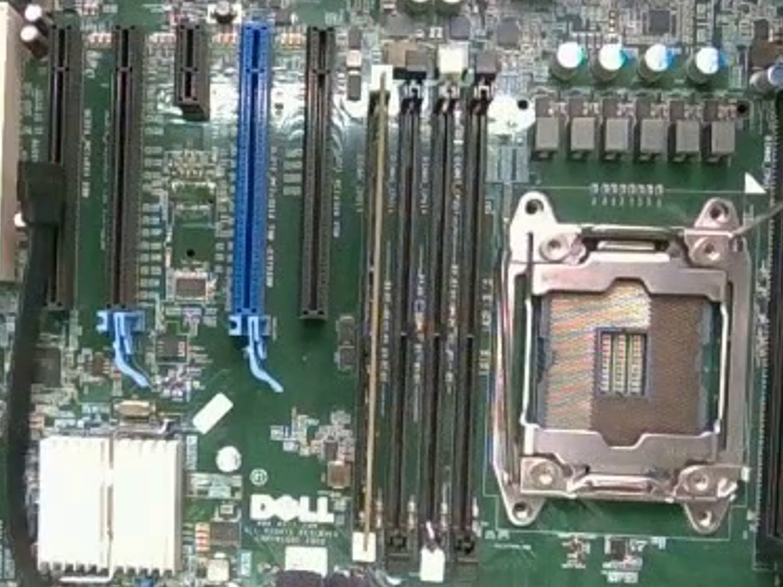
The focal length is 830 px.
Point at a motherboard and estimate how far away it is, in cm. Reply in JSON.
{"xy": [431, 315], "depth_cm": 25.7}
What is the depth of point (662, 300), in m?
0.254
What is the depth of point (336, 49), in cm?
26.3
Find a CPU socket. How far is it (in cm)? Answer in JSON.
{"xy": [622, 365], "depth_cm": 25.6}
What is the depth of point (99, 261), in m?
0.269
